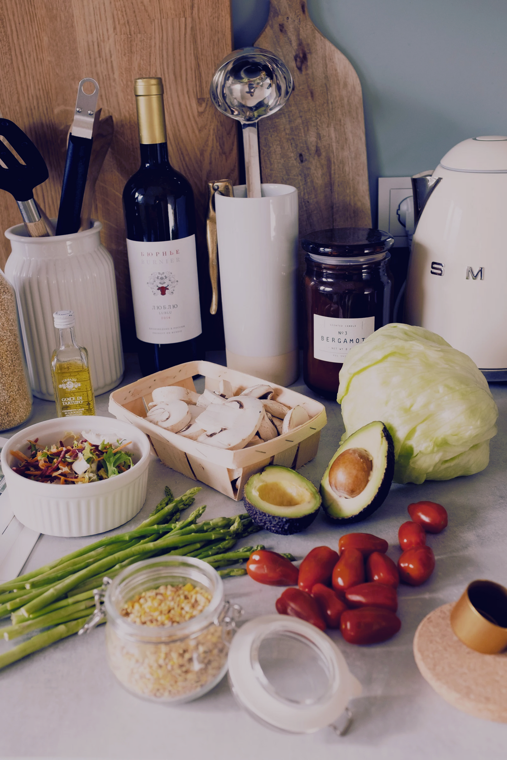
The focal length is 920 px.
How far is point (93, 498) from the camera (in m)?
0.740
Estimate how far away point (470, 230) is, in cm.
88.8
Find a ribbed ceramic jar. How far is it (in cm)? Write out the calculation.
Position in the image: (66, 289)
Edge pixels: (48, 238), (97, 394)
Span in the image = sqrt((97 - 48)^2 + (394 - 238)^2) = 164 px
Actual span ≈ 16.6 cm
Distance = focal length * actual span / span in the image = 920 * 16.6 / 164 = 93.1 cm
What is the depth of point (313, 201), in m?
1.007
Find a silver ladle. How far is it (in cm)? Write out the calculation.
Position in the image: (251, 99)
Edge pixels: (251, 47), (251, 196)
Span in the image = 196 - 47 = 149 px
Actual span ≈ 14.7 cm
Distance = focal length * actual span / span in the image = 920 * 14.7 / 149 = 90.8 cm
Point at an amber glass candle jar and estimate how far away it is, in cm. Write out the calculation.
Position in the image: (342, 299)
Edge pixels: (319, 394), (359, 227)
Span in the image = sqrt((359 - 319)^2 + (394 - 227)^2) = 172 px
Actual span ≈ 16.5 cm
Distance = focal length * actual span / span in the image = 920 * 16.5 / 172 = 88.3 cm
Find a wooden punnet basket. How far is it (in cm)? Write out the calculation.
Position in the image: (210, 457)
Edge pixels: (110, 403), (315, 451)
Span in the image = sqrt((315 - 110)^2 + (451 - 403)^2) = 211 px
Actual span ≈ 18.4 cm
Distance = focal length * actual span / span in the image = 920 * 18.4 / 211 = 80.2 cm
